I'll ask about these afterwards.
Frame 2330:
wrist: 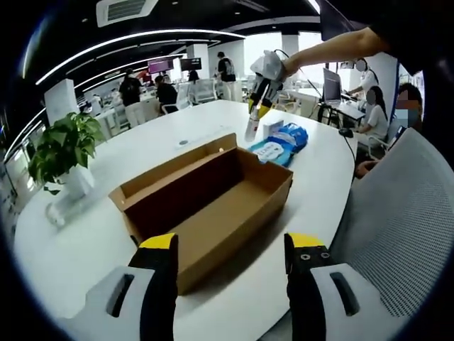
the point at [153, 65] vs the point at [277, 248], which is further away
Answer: the point at [153, 65]
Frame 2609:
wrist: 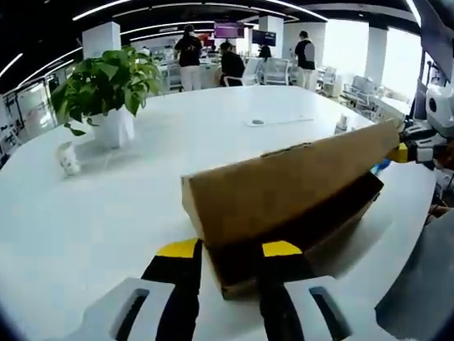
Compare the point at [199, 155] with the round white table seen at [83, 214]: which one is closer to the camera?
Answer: the round white table seen at [83, 214]
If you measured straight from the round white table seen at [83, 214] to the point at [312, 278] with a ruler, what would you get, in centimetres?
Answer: 40.2 centimeters
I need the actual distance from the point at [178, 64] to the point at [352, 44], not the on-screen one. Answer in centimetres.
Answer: 477.8 centimeters
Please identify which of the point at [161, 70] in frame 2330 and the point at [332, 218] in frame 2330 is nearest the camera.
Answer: the point at [332, 218] in frame 2330
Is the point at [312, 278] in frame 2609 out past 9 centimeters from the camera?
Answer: no
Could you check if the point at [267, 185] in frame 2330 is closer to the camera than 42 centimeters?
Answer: yes
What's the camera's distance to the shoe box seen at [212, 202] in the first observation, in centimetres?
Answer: 33.3 centimeters
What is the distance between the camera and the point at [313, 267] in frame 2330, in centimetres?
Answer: 6.1 centimeters
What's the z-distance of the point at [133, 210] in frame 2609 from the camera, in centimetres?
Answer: 29.0 centimeters
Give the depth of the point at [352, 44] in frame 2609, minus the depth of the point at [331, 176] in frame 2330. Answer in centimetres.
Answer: 259.3 centimeters
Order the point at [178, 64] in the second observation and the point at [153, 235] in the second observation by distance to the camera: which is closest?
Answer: the point at [153, 235] in the second observation
